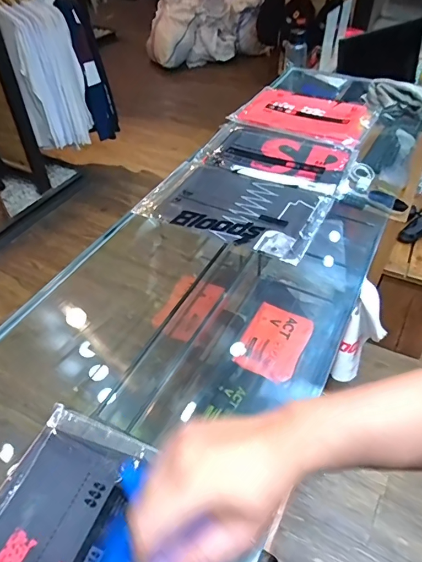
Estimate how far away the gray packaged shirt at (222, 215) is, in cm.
71.8
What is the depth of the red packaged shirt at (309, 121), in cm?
95.6
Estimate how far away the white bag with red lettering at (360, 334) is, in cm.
142.6
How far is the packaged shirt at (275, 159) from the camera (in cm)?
83.1
